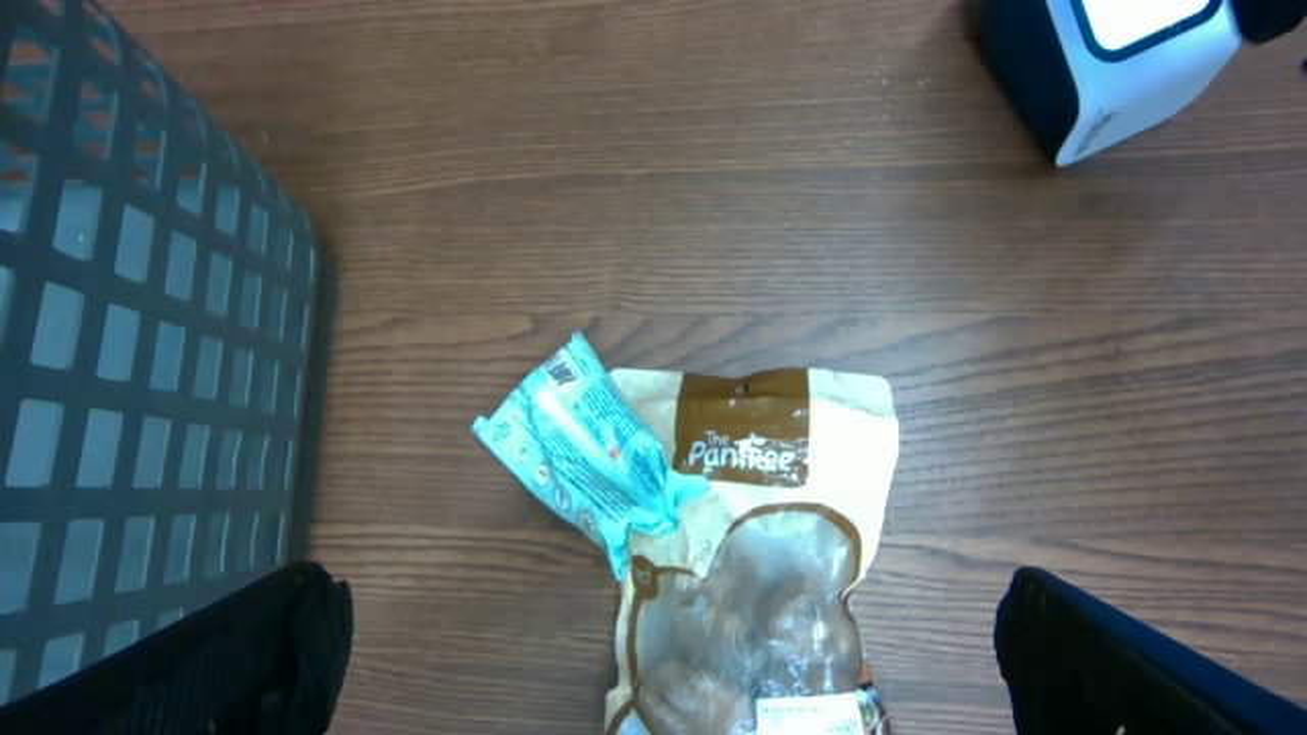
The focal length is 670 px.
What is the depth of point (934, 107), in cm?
39.1
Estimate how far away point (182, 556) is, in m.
0.256
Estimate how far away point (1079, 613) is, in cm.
7.7
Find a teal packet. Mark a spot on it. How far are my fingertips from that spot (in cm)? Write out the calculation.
Where the fingertips would meet: pixel (648, 603), depth ≈ 9.5 cm
Teal packet: pixel (564, 435), depth ≈ 33.4 cm
Forward = object depth − fingertip depth = 33.4 − 9.5 = 23.9 cm
Right of the fingertips ≈ -4.5 cm
Down from the fingertips ≈ 0.0 cm
Distance = √(forward² + right² + down²) = √(23.9² + (-4.5)² + 0.0²) = 24.3 cm
